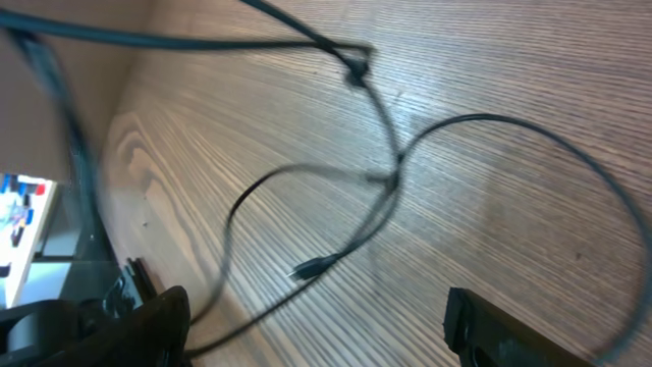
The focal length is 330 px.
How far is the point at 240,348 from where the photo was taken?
0.34m

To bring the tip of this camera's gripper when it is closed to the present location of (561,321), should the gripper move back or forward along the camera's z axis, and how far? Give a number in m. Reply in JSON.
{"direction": "forward", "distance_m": 0.077}

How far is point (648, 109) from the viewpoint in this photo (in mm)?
165

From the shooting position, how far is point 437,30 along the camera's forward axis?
25.1 centimetres

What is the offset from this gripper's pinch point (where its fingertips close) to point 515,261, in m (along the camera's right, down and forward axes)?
(0.112, 0.011, 0.096)

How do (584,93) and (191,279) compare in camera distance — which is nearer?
(584,93)

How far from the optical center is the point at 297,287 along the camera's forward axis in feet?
0.98

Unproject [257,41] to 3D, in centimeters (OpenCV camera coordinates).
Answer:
(-8.2, -17.6, 41.0)

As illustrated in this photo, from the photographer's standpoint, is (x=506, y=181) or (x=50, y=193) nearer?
(x=506, y=181)

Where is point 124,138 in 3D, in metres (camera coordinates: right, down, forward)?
(-0.418, -0.094, 0.693)

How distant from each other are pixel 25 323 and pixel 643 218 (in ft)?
1.67

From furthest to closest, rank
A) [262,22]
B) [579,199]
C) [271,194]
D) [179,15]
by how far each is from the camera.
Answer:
[179,15], [262,22], [271,194], [579,199]

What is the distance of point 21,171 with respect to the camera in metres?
0.72

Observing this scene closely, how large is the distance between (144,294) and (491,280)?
457 millimetres

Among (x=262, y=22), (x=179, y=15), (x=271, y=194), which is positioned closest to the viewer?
(x=271, y=194)

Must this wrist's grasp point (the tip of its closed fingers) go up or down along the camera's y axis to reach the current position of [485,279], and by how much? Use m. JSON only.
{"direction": "down", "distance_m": 0.024}

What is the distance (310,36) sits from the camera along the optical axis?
0.35 meters

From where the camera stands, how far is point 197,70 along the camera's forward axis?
1.698 feet

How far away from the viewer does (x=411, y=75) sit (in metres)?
0.26

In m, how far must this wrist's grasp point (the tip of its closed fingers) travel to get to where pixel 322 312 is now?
0.20

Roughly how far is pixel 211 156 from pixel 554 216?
38.4 centimetres

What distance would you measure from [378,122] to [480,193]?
0.326 feet

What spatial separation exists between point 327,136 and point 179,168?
0.29m

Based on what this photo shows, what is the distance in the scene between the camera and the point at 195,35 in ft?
1.80

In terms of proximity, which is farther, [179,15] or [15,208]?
[15,208]

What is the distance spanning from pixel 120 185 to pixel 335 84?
553mm

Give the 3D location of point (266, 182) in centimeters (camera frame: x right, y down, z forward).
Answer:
(-6.0, 0.0, 35.4)
